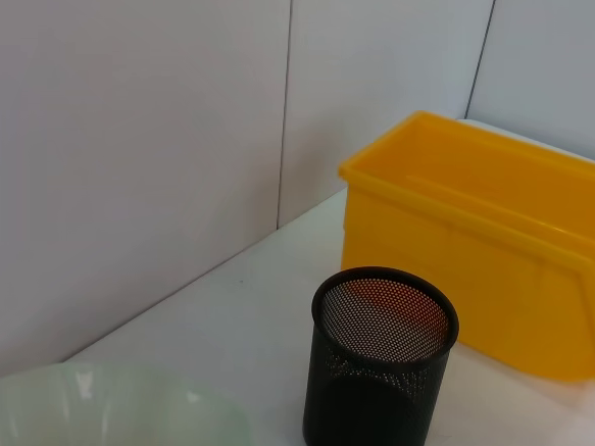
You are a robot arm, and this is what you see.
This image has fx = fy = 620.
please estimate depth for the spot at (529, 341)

Approx. 43.9 centimeters

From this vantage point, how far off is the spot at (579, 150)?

Approx. 79.2 centimeters

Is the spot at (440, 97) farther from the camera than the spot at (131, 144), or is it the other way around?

The spot at (440, 97)

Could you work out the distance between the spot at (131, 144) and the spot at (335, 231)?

Approx. 24.8 centimeters

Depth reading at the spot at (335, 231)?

Approx. 60.0 centimeters

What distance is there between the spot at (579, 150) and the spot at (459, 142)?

Approx. 34.0 centimeters

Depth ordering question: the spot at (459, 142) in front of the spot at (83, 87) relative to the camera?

No

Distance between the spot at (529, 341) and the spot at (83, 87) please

Approx. 33.7 centimeters

